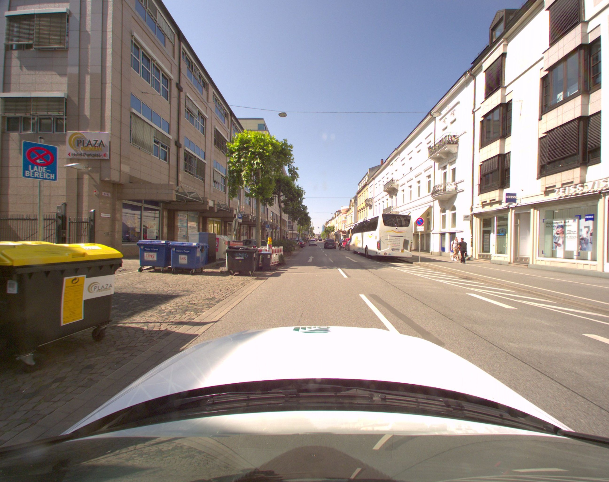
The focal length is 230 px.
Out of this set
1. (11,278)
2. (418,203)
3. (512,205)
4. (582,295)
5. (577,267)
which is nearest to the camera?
(11,278)

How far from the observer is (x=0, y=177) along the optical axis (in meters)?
12.2

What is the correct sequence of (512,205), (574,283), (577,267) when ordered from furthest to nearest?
(512,205)
(577,267)
(574,283)

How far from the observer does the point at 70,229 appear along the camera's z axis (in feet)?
39.3

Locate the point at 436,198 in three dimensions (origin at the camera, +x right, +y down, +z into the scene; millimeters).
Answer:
(12445, -3932, 22250)

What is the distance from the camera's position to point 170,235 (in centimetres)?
1825

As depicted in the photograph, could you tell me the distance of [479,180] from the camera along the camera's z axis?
17156 millimetres

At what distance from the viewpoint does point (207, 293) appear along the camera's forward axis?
6.41 meters

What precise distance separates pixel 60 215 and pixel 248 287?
402 inches

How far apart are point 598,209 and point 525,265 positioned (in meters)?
4.25

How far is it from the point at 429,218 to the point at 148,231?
1044 inches

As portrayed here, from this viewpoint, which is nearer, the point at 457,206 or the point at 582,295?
the point at 582,295

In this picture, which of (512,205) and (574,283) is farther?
(512,205)

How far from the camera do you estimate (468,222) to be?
60.0 feet

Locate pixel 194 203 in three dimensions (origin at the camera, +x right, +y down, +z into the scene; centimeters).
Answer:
(-849, -264, 1687)

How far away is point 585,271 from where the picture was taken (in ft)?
33.3

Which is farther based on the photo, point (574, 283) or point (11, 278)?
point (574, 283)

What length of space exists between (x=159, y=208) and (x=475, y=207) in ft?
77.7

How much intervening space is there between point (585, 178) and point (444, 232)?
1165cm

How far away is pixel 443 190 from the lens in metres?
22.1

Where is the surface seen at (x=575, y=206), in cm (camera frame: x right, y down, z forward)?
(1361, -169, 1162)

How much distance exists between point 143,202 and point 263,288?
13.7m

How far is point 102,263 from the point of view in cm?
334
